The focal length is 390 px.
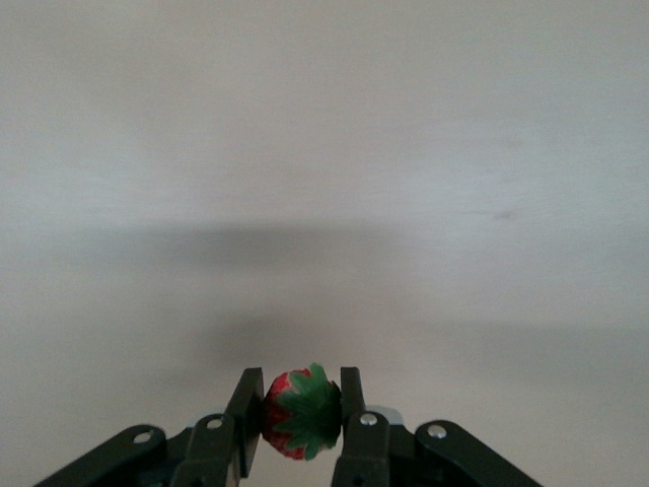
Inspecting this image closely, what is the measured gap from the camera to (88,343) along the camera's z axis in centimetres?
30.2

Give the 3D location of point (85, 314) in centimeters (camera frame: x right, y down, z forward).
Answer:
(-18.7, 5.3, 30.1)

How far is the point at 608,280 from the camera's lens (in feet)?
0.85

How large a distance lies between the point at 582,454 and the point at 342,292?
200mm

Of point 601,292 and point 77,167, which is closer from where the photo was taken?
point 601,292

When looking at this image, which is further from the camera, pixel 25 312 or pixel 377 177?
pixel 25 312

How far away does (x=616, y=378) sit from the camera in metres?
0.26

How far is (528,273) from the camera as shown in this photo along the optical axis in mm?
264

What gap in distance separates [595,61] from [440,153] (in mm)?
113

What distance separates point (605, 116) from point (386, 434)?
0.840ft

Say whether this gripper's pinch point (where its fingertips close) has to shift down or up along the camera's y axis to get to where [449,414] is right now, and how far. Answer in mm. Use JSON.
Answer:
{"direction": "down", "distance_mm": 60}

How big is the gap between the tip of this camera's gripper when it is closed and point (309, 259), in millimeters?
126

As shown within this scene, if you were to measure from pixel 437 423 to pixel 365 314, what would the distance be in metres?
0.17

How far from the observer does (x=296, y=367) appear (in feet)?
0.94

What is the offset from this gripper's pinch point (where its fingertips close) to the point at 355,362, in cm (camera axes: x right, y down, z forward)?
(3.1, 2.4, 11.7)

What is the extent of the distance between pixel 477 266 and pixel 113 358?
11.01 inches

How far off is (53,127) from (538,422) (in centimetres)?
41.3

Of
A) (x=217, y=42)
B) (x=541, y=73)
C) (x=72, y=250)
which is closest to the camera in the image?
(x=541, y=73)

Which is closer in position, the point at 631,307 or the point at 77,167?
the point at 631,307

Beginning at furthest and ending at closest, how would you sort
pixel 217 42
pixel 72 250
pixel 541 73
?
pixel 72 250, pixel 217 42, pixel 541 73

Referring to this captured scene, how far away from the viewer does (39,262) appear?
302mm

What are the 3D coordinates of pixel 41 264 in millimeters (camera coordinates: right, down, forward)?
(-222, 15, 302)

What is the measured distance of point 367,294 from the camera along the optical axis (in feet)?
0.91

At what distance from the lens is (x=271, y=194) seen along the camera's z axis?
27.9cm

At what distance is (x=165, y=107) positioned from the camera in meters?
0.28

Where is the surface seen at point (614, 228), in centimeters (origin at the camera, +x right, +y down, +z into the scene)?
(18.9, -1.1, 25.6)

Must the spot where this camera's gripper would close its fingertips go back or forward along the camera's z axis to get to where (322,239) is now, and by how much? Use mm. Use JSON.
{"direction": "forward", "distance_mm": 113}
